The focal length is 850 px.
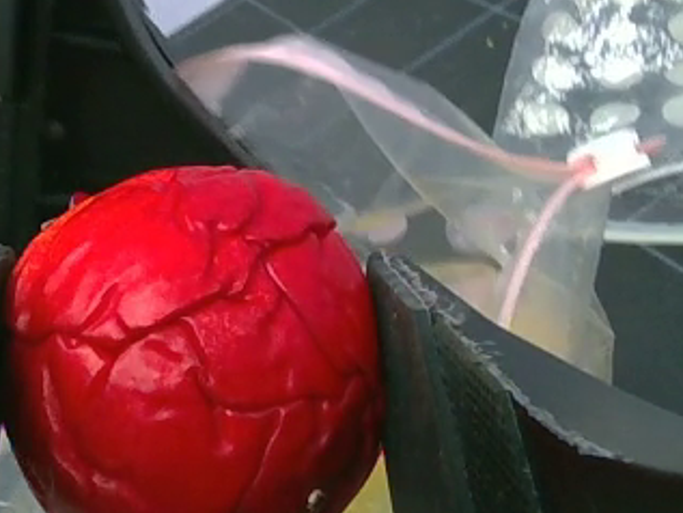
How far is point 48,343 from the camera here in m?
0.12

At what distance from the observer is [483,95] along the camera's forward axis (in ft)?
1.94

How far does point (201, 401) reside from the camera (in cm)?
11.2

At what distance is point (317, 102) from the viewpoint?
20.7 cm

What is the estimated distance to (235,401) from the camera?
113mm

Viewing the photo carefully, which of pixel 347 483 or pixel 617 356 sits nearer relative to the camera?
pixel 347 483

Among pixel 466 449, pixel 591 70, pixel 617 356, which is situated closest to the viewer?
pixel 466 449

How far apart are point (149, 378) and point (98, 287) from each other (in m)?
0.01

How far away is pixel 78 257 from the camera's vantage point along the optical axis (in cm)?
11.9

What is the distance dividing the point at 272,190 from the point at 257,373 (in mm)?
32

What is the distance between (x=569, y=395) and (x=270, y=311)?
0.04 m

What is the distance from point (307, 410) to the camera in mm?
118

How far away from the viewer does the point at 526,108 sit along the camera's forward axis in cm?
56.3

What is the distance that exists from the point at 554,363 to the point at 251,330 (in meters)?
0.04

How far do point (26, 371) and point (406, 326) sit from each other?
0.05m

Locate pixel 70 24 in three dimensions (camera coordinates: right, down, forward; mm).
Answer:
(-60, -51, 176)

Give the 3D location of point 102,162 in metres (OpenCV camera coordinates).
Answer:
(-0.058, -0.023, 0.199)

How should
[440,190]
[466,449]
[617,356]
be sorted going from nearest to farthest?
[466,449] < [440,190] < [617,356]

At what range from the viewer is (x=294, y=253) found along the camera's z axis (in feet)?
0.41

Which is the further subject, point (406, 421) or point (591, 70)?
point (591, 70)

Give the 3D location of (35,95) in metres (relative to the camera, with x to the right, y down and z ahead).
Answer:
(-0.067, -0.035, 0.176)

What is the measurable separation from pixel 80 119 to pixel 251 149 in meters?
0.04

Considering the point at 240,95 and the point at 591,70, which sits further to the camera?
the point at 591,70
